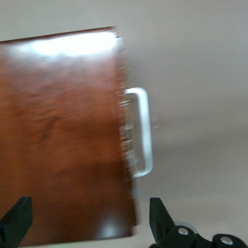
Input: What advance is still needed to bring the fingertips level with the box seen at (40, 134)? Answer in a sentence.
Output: The box seen at (40, 134) lies ahead of the gripper tips, along the gripper axis, by 14.7 cm.
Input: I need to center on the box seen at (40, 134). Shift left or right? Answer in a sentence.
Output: Measured against the claw, the box seen at (40, 134) lies left.
